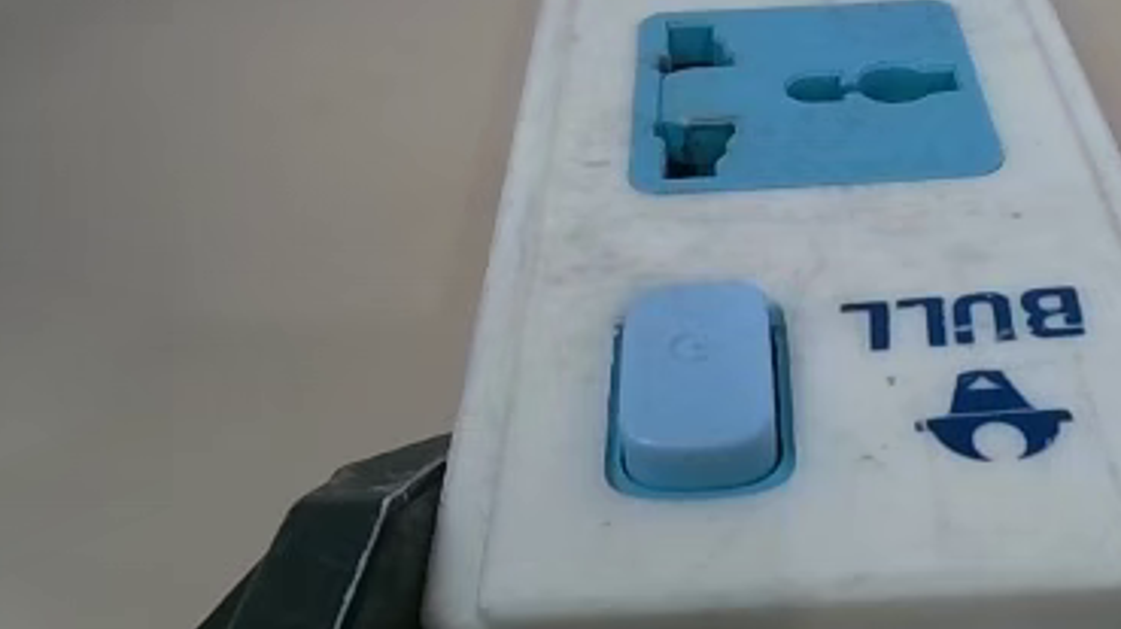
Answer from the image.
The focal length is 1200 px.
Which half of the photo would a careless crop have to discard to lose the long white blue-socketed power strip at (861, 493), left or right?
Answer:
Right
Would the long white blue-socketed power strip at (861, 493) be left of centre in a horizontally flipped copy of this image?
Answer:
Yes
